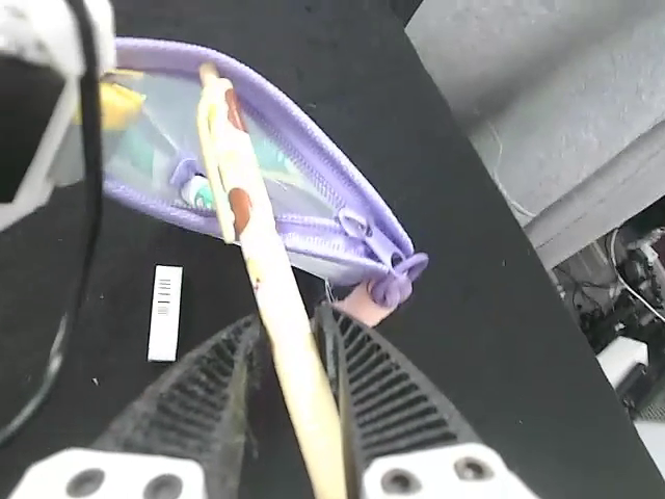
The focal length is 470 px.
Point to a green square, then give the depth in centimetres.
Green square not found.
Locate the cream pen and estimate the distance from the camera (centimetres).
249,229, 13.3 centimeters
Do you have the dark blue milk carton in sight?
No.
